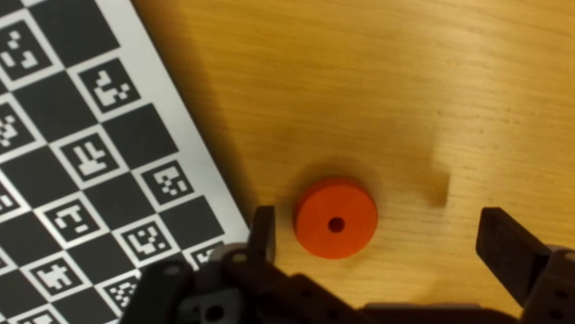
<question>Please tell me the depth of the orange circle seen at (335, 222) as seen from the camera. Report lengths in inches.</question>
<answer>Estimated at 6.6 in.</answer>
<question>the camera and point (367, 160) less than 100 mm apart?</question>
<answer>No</answer>
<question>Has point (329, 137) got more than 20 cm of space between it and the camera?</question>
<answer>No</answer>
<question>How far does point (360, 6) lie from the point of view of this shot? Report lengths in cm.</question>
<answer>Maybe 14.4 cm.</answer>
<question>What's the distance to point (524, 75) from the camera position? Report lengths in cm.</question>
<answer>Around 15.7 cm.</answer>
